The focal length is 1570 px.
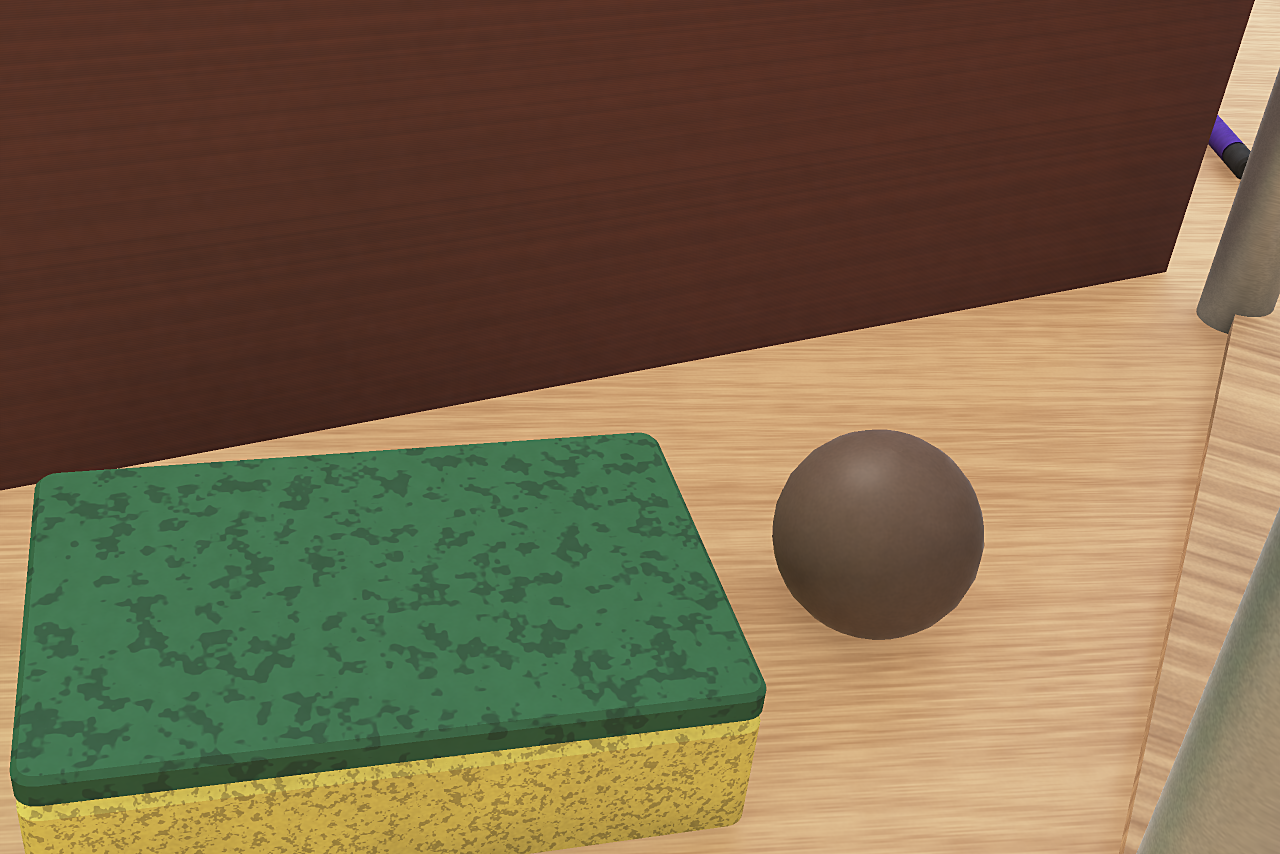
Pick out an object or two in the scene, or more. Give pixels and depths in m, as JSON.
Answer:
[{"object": "sponge", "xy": [378, 656], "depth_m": 0.242}]

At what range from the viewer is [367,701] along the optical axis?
0.766 ft

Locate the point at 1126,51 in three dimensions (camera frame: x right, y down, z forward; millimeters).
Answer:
(121, -93, 388)

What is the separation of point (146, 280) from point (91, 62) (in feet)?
0.149

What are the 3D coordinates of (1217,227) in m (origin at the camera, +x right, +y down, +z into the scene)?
(0.174, -0.060, 0.471)

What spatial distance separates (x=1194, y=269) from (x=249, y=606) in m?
0.305

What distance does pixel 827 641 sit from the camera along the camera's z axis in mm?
302

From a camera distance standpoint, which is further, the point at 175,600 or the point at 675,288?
the point at 675,288

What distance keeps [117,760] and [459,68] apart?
0.499 feet

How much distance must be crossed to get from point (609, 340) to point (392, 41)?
9.4 cm

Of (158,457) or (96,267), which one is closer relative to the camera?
(96,267)

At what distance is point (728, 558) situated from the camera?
31.9cm

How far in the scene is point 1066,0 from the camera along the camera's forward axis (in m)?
0.370

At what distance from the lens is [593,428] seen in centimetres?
35.3

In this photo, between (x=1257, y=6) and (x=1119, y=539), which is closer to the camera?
(x=1119, y=539)

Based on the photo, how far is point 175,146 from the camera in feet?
0.956

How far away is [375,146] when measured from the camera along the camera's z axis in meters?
0.310

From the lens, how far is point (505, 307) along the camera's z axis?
1.136ft
